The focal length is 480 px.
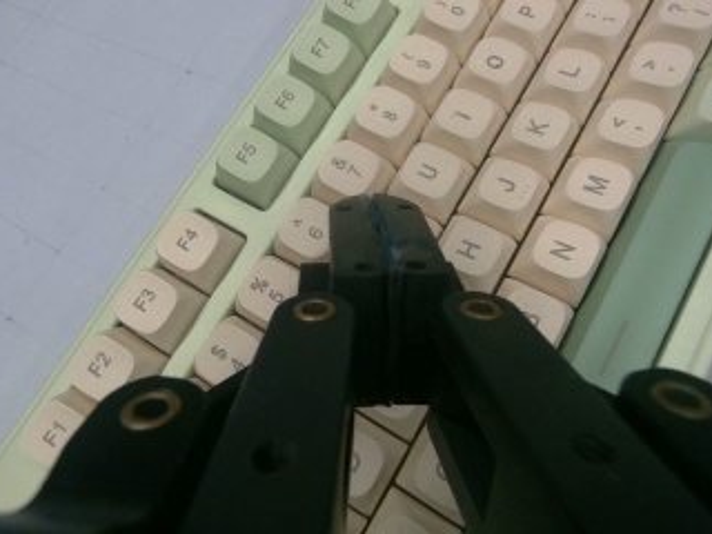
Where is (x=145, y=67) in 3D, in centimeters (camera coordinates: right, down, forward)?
(-9.1, -8.6, 20.6)

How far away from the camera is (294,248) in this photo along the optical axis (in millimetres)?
122

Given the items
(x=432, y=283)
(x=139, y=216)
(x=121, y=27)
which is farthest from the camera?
(x=121, y=27)

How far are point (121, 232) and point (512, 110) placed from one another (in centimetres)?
14.3

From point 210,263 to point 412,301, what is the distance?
0.213 feet

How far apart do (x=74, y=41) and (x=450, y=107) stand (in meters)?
0.193

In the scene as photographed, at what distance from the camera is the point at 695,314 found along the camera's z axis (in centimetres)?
11.1

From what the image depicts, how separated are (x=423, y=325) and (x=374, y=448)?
3.8cm

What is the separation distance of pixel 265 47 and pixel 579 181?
138 millimetres

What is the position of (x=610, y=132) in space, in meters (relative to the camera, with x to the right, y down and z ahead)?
(0.064, -0.034, 0.121)

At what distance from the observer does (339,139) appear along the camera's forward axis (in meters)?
0.136

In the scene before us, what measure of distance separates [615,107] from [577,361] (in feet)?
0.215

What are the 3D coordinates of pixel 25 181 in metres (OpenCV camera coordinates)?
(-0.139, -0.036, 0.198)

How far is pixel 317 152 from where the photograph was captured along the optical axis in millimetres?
137

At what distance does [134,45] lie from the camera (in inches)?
8.36

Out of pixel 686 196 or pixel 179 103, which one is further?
pixel 179 103

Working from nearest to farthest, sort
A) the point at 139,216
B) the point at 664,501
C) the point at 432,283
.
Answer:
the point at 664,501 < the point at 432,283 < the point at 139,216

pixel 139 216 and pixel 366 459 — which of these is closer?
pixel 366 459

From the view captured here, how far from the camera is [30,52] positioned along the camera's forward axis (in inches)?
8.90

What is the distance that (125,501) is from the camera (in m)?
0.048

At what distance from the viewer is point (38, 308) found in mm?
175

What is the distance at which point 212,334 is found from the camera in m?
0.118

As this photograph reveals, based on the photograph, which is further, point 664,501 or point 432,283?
point 432,283
